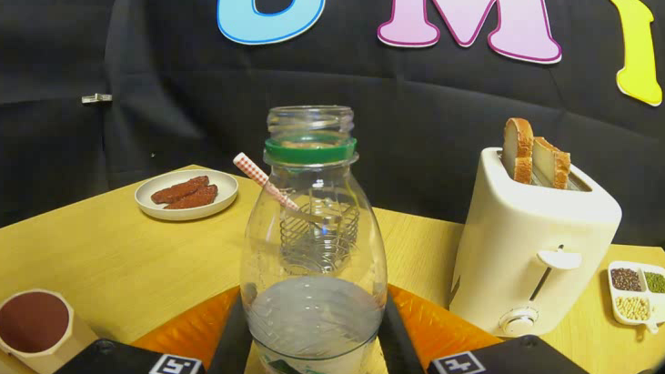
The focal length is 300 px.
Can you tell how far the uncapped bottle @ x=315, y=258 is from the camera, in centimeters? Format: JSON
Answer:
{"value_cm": 9.8}
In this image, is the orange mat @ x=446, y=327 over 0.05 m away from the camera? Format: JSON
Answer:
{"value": true}
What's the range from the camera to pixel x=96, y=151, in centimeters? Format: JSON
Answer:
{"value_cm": 79.8}
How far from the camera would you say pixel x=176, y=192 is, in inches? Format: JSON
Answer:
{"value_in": 20.7}
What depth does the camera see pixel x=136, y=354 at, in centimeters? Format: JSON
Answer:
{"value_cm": 6.5}
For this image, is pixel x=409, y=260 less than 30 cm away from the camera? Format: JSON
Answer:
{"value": false}
